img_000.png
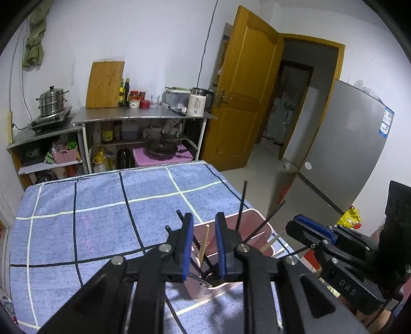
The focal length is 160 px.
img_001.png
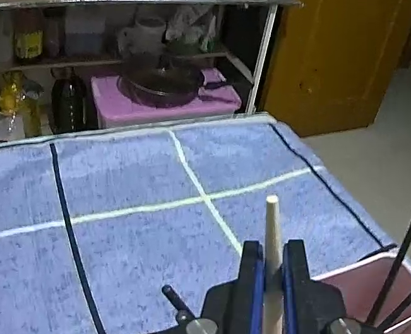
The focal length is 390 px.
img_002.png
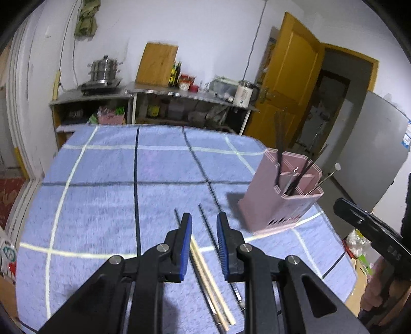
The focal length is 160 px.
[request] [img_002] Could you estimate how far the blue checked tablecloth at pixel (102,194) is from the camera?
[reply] Judging by eye, the blue checked tablecloth at pixel (102,194) is 26 cm from the camera.
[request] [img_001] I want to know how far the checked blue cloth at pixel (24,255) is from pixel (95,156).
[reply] Measured point to point, the checked blue cloth at pixel (24,255) and pixel (95,156) are 17 cm apart.
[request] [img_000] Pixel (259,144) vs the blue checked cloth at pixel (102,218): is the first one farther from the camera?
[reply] yes
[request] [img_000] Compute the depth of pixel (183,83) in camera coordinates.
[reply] The depth of pixel (183,83) is 142 cm.
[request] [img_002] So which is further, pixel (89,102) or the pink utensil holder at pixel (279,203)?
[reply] Of pixel (89,102) and the pink utensil holder at pixel (279,203), the camera is farther from pixel (89,102).
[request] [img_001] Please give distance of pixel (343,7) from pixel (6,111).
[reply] Pixel (343,7) and pixel (6,111) are 139 cm apart.
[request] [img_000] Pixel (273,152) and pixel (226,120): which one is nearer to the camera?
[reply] Looking at pixel (273,152) and pixel (226,120), the camera sits closer to pixel (226,120).
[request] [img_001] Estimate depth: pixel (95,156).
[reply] The estimated depth of pixel (95,156) from the camera is 49 cm.
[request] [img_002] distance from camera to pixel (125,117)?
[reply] From where the picture was taken, pixel (125,117) is about 106 cm away.
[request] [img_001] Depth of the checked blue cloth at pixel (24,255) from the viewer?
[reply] Measured from the camera, the checked blue cloth at pixel (24,255) is 36 cm away.
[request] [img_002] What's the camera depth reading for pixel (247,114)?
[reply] Pixel (247,114) appears at a camera distance of 135 cm.
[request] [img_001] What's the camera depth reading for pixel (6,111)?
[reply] Along the camera's viewing axis, pixel (6,111) is 128 cm out.
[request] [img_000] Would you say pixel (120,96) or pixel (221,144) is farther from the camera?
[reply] Checking pixel (120,96) against pixel (221,144), the farther from the camera turns out to be pixel (221,144).
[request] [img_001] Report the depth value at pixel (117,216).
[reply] Pixel (117,216) appears at a camera distance of 43 cm.
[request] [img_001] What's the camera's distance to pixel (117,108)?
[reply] Pixel (117,108) sits 130 cm from the camera.
